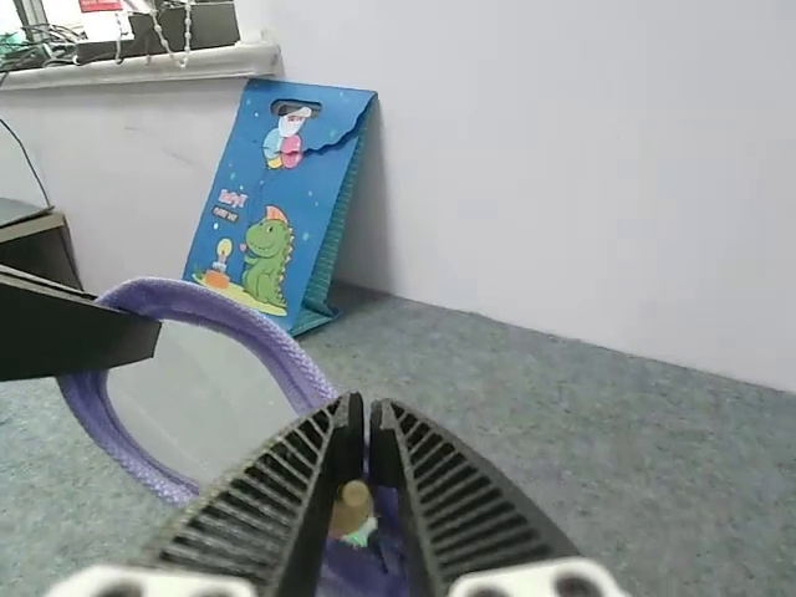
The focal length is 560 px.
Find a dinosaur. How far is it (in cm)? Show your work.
Position in the image: (269, 236)
Endpoints: (263, 302), (272, 205)
Size in the image = √((272 − 263)² + (302 − 205)²) = 97 px
Physical size ≈ 10.4 cm
Depth = focal length × physical size / size in the image = 560 × 10.4 / 97 = 60.0 cm
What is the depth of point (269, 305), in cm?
57.1
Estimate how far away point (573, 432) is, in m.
0.409
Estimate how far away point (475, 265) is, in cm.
56.7
